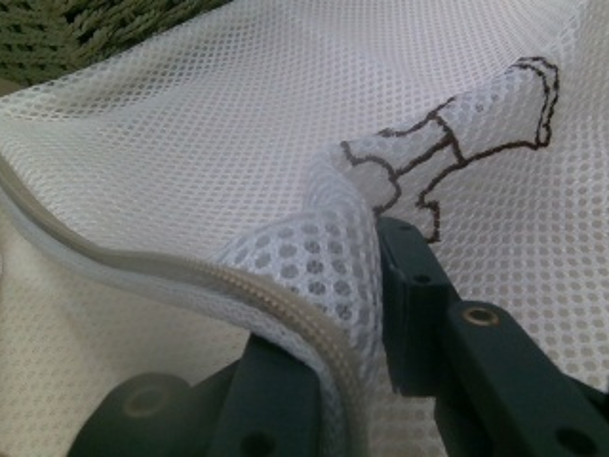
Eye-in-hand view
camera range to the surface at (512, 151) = 0.16 m.
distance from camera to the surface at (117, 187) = 0.18 m.
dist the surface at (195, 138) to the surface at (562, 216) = 0.16 m.
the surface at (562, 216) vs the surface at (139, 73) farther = The surface at (139, 73).
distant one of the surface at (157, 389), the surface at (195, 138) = The surface at (195, 138).
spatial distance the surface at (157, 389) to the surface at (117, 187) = 0.14 m.
